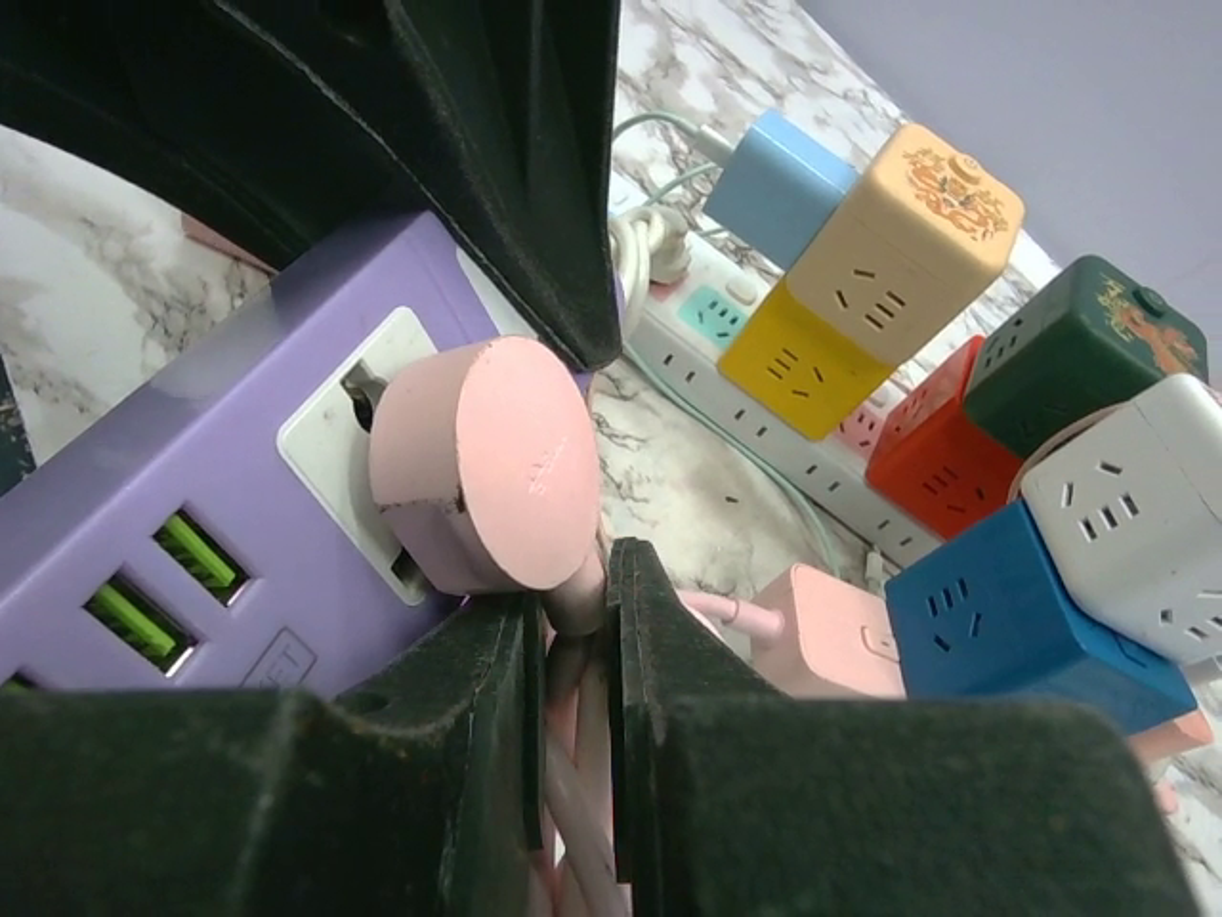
(1) between the pink plug at x=482, y=438 and the blue block at x=783, y=182 which is further from camera
Solution: The blue block
(2) Planning a pinch grasp: is the blue block at x=783, y=182 narrower than the 2.2 centimeters finger gap?
Solution: No
(3) How far does the blue block at x=783, y=182 sit from the pink plug at x=482, y=438? Measure in cm.
Solution: About 21.0 centimeters
